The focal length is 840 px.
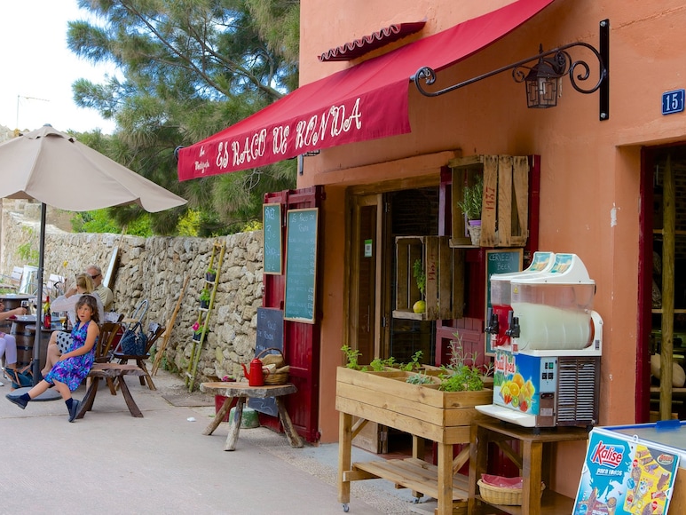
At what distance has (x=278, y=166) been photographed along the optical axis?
1152 centimetres

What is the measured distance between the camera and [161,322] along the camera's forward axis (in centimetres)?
1207

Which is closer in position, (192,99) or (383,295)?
(383,295)

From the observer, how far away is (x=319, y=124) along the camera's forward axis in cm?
528

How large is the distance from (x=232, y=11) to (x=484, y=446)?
34.9 ft

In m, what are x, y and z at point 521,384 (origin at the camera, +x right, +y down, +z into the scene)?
(0.94, 0.67, 4.46)

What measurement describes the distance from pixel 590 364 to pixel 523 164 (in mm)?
1276

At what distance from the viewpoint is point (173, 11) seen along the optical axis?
1305cm

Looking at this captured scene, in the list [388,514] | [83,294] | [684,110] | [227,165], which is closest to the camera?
[684,110]

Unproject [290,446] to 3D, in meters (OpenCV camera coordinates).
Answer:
(-0.47, 1.68, 7.48)

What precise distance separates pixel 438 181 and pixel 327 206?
1.50 metres

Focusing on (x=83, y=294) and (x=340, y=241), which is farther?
(x=83, y=294)

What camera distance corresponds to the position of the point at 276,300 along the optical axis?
8.14 metres

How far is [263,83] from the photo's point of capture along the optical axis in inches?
556

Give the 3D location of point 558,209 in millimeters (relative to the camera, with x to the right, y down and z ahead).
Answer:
(1250, -276, 4913)

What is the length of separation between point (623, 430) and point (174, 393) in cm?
727

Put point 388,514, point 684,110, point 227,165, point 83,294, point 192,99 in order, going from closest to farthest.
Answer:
1. point 684,110
2. point 388,514
3. point 227,165
4. point 83,294
5. point 192,99

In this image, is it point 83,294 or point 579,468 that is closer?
point 579,468

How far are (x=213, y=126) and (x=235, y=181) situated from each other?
2.75ft

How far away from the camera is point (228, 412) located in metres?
7.66

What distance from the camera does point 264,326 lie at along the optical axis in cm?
824

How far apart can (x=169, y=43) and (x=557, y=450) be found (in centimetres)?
1062

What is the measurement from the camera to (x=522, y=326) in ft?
14.6
